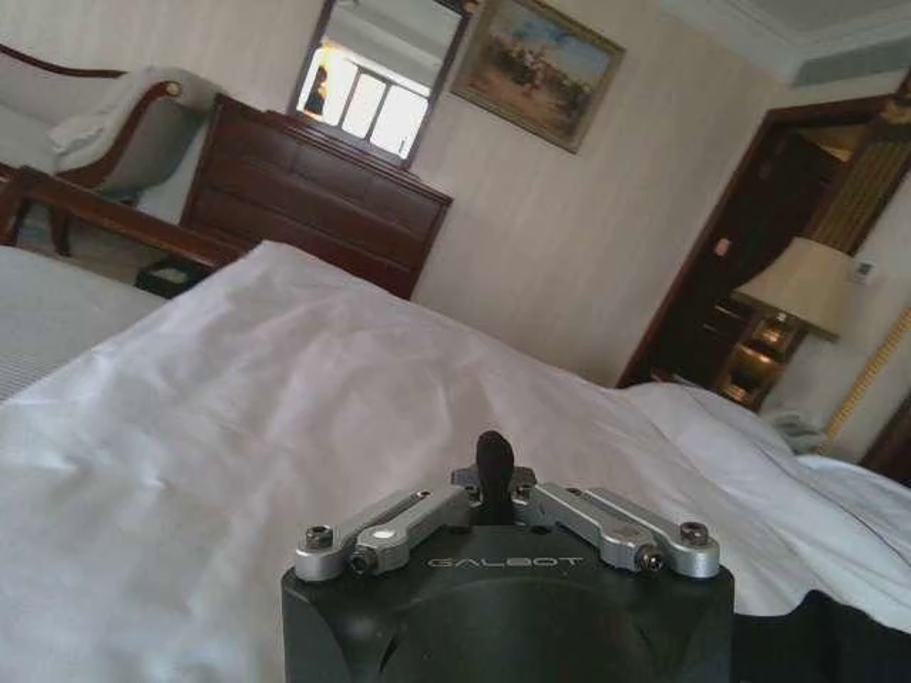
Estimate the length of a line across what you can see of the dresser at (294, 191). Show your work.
Actual size ≈ 113.8 cm
Edges: (200, 161), (434, 237)
Size in pixels = √((434 − 200)² + (237 − 161)²) = 246 px
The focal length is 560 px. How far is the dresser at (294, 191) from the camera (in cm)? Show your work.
Distance from the camera = focal length × actual size / size in pixels = 560 × 113.8 / 246 = 259.1 cm
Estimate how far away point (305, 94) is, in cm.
292.1
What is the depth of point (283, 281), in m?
1.068
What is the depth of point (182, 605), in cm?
33.4
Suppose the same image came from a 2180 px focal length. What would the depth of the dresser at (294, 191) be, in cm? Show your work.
Distance from the camera = focal length × actual size / size in pixels = 2180 × 113.8 / 246 = 1008.5 cm
